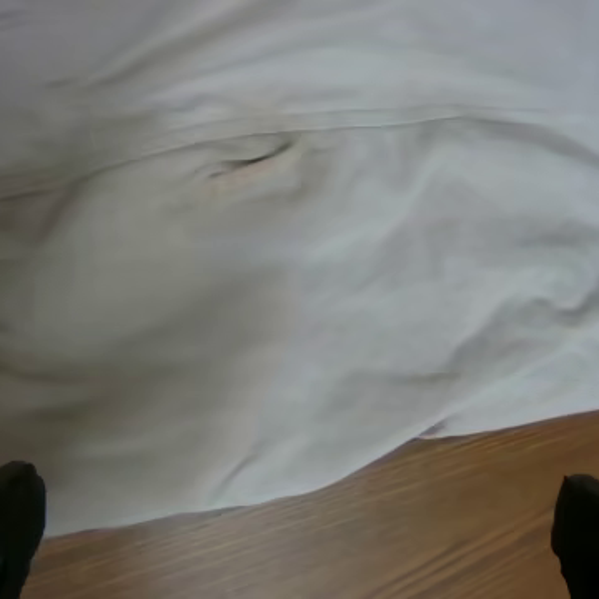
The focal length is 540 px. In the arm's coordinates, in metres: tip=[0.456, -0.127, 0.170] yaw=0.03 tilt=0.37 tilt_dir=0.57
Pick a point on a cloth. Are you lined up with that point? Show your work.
Cloth: at (203, 243)
Where the gripper would land: (185, 277)
Offset right in the image ~ 0.009 m
Offset up in the image ~ 0.017 m
Image right, in the arm's axes = (cos(yaw), sin(yaw)) = (cos(0.03), sin(0.03)) = (1.000, 0.030)
Image up, in the arm's axes = (-sin(yaw), cos(yaw)) = (-0.030, 1.000)
Move = offset right * image right + offset up * image up = 0.009 * (1.000, 0.030) + 0.017 * (-0.030, 1.000) = (0.008, 0.017) m
Goal = tip + move = (0.456, -0.127) + (0.008, 0.017) = (0.464, -0.110) m
Distance to move = sqrt(0.008**2 + 0.017**2) = 0.019 m
Lined up (within 0.02 m)? 0.019 < 0.02, so yes
